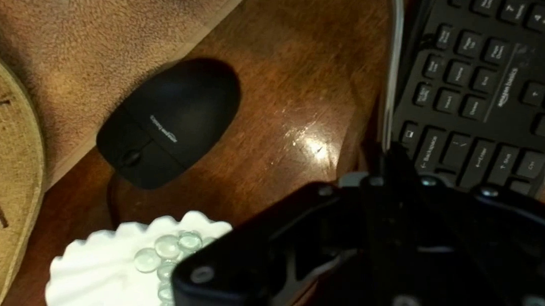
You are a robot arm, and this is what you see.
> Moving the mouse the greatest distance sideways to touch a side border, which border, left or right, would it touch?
Right.
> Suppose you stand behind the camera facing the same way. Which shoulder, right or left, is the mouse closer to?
Left.
